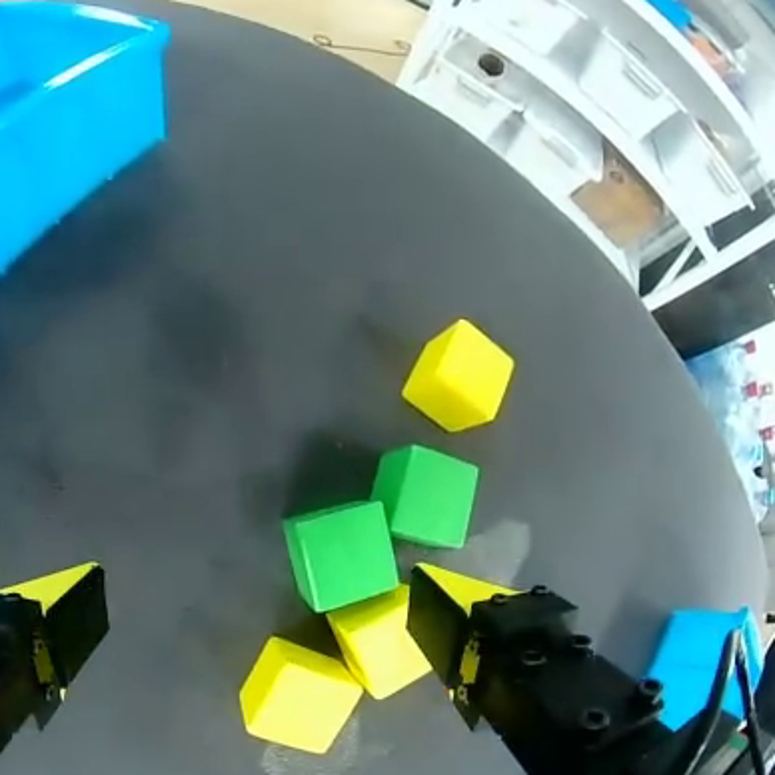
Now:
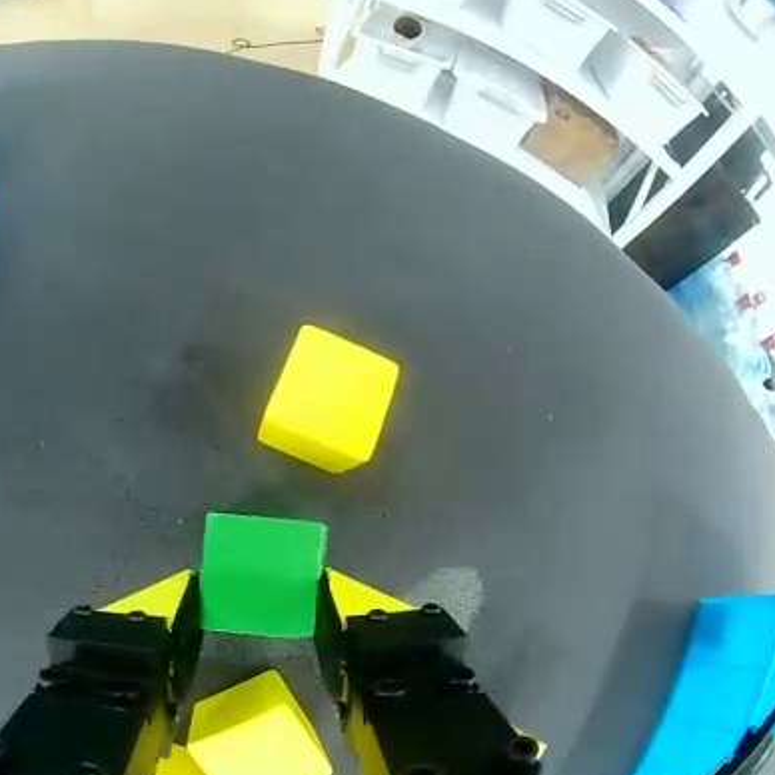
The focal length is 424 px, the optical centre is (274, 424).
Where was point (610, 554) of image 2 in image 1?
[617, 546]
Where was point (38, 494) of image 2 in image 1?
[206, 407]
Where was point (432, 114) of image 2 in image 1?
[497, 149]
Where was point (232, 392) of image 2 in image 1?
[382, 357]
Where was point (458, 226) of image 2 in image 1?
[542, 271]
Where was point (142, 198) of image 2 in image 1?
[312, 183]
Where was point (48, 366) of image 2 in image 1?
[227, 300]
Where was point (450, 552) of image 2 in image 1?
[514, 511]
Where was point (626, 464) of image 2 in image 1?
[635, 481]
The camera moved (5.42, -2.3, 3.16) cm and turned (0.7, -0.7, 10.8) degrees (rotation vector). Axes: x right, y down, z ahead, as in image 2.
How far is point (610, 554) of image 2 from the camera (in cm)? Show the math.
In image 1: (617, 546)
Lens distortion: too large to triangulate
Estimated depth ≈ 13.2 cm
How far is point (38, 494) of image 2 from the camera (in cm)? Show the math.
In image 1: (206, 407)
Lens distortion: too large to triangulate
Estimated depth ≈ 12.3 cm
